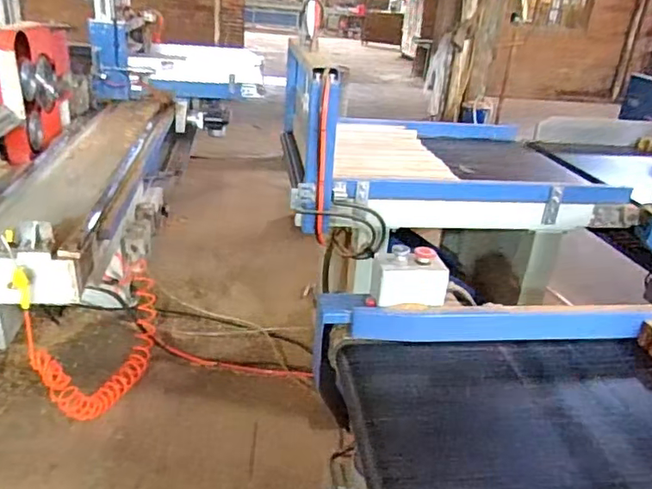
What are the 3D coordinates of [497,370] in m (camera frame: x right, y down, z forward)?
(0.304, 0.224, 0.967)

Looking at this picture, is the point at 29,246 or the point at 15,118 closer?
the point at 29,246

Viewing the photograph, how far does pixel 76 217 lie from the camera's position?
6.076ft

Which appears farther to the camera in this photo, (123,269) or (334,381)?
(123,269)

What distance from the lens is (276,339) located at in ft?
7.919

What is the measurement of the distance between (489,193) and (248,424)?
46.41 inches

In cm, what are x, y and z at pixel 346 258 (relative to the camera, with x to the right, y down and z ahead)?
(8.0, 5.5, 209.7)

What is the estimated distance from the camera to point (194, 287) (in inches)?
109.02

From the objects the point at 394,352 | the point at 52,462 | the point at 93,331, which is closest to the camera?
the point at 394,352

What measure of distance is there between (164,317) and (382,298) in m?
1.827

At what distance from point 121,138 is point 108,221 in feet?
3.021

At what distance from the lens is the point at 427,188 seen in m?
1.804

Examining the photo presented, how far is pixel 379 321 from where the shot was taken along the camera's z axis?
97.7cm

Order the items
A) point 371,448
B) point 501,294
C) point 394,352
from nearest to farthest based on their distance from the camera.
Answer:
point 371,448
point 394,352
point 501,294

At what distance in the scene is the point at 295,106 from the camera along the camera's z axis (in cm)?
219.8

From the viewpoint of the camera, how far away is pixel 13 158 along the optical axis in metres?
2.250

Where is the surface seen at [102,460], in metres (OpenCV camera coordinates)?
(-0.746, 0.722, 1.823)

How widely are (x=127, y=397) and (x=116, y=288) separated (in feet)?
1.627

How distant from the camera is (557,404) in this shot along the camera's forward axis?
902mm

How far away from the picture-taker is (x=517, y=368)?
38.40 inches

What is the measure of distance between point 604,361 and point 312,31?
1386 mm

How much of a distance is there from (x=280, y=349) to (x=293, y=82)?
1.119 meters

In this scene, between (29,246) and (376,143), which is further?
(376,143)
